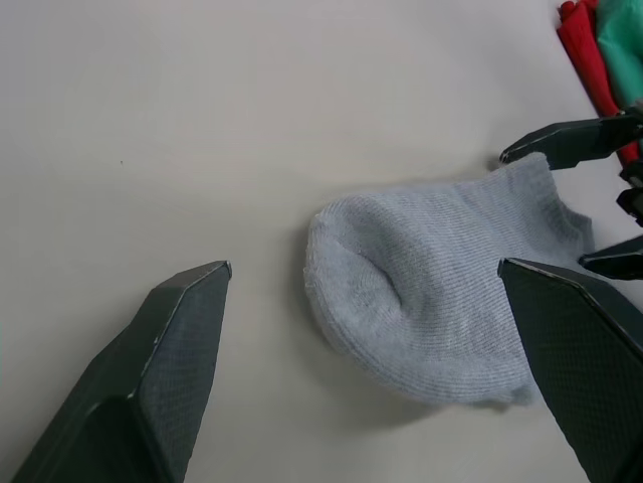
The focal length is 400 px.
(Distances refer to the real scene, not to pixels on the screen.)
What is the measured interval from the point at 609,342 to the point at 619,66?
45.1 cm

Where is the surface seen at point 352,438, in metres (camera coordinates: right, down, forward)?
(0.009, 0.058, 0.117)

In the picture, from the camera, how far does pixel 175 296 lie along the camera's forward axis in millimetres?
72

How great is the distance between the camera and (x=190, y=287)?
76 mm

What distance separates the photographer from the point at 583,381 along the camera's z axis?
6.9 cm

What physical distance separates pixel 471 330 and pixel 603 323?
0.065 meters

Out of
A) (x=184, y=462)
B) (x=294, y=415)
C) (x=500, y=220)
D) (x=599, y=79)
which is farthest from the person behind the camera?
(x=599, y=79)

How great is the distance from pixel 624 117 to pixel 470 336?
179 mm

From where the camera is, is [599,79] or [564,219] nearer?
[564,219]

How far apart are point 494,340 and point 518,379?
0.016 metres

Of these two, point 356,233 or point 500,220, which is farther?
point 500,220

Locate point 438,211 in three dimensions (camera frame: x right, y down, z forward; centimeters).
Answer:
(4.3, -1.1, 14.3)

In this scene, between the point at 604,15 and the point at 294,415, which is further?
the point at 604,15

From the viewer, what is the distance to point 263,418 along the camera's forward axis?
10.3 cm

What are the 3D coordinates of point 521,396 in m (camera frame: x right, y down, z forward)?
(0.069, 0.053, 0.134)

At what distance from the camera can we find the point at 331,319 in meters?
0.102

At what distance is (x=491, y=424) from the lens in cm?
14.6

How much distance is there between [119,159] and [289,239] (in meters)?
0.055

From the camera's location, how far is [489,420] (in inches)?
5.77

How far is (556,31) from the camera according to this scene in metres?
0.385

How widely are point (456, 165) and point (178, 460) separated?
18.7 cm

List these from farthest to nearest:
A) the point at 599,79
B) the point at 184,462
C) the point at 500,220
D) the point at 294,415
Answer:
the point at 599,79
the point at 500,220
the point at 294,415
the point at 184,462

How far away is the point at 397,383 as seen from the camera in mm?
104
